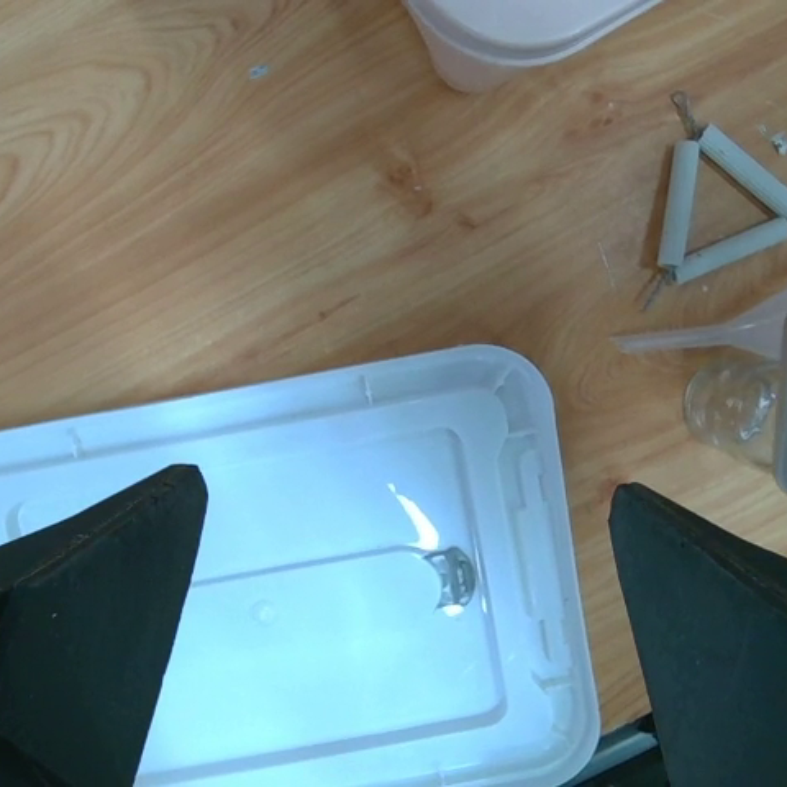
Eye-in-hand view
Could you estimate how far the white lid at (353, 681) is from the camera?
Its depth is about 13.5 inches.
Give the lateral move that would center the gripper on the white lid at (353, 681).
Roughly 1.0 inches left for the white lid at (353, 681).
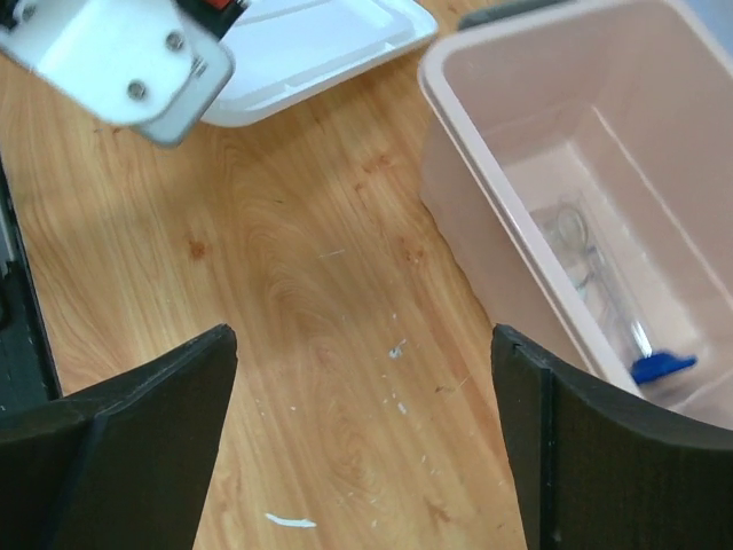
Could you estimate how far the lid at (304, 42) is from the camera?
Its depth is about 16.0 inches.
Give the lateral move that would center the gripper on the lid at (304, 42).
Roughly 2.4 inches left for the lid at (304, 42).
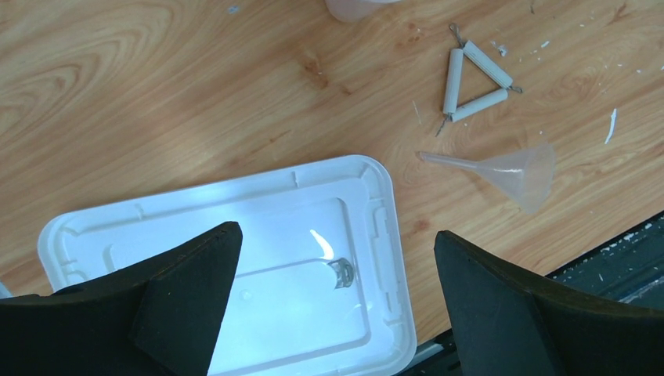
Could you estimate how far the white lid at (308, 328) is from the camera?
Its depth is about 12.7 inches.
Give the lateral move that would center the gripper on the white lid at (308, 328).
Roughly 1.1 inches left for the white lid at (308, 328).
